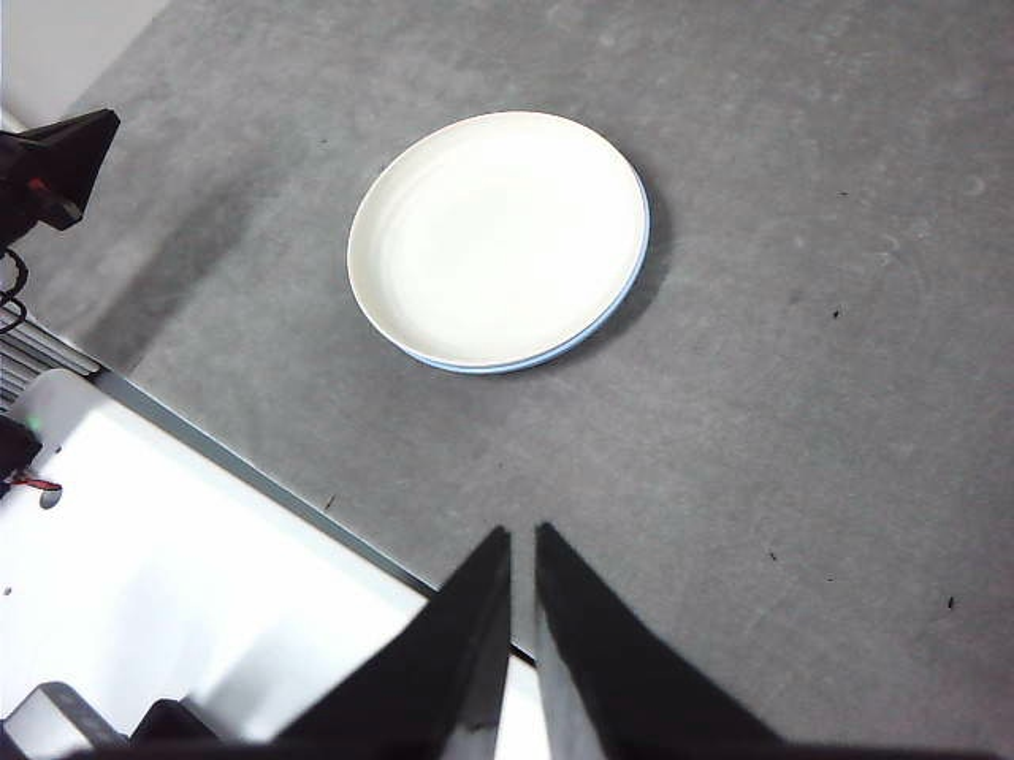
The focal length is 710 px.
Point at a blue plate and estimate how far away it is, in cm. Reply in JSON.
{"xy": [610, 309], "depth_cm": 43.1}
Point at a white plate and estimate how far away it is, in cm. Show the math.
Location: (499, 236)
Endpoints: (395, 344), (602, 137)
Apparent span = sqrt((602 - 395)^2 + (344 - 137)^2) = 293 px
True span: about 19.8 cm
Depth = focal length * true span / apparent span = 710 * 19.8 / 293 = 48.0 cm
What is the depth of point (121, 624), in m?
0.455
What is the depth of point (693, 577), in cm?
37.7
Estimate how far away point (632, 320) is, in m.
0.452
